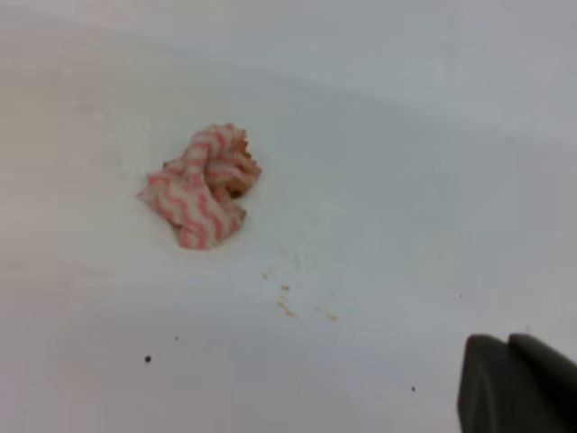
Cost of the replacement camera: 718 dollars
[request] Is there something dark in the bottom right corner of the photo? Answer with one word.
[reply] Yes
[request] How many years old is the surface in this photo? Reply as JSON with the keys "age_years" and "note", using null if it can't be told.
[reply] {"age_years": null, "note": "The photo doesn't show how old the surface is."}
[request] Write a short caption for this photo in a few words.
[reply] Crumpled striped cloth with scattered specks nearby
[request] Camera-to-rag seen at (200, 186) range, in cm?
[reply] About 38.4 centimeters
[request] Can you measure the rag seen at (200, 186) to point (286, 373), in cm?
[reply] About 14.5 centimeters
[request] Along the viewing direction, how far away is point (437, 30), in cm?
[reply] About 61.5 centimeters
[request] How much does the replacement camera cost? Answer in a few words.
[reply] 718 dollars
